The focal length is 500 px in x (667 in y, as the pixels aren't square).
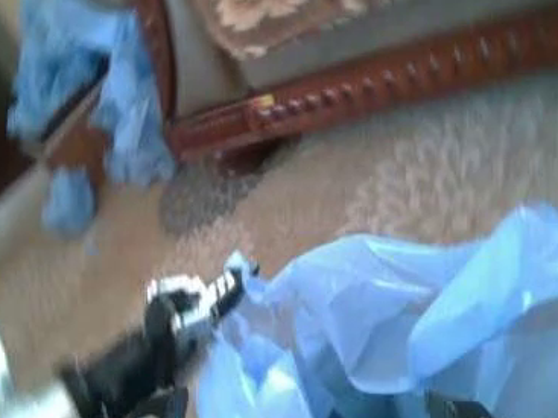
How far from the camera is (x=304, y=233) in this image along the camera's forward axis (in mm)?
967

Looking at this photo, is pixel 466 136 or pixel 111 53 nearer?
pixel 466 136

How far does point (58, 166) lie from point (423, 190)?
3.649ft

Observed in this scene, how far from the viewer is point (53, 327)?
48.43 inches

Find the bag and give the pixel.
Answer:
(408, 313)

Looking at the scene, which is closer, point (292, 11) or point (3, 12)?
point (292, 11)

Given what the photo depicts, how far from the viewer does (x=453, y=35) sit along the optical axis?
796mm

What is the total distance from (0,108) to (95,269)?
1.366 metres

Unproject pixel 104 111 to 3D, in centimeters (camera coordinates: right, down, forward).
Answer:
(-50.3, -20.8, 142.4)

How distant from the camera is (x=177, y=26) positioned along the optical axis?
0.975 m

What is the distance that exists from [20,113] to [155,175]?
1.747ft

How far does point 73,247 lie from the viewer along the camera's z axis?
4.707ft

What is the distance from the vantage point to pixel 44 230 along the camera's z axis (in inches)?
63.77

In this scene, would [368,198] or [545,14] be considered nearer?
[545,14]

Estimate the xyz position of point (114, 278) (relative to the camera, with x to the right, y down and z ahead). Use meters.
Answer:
(-0.410, 0.132, 1.222)

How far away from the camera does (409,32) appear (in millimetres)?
827

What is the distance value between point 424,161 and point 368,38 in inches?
7.76

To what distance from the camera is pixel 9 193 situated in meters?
2.037
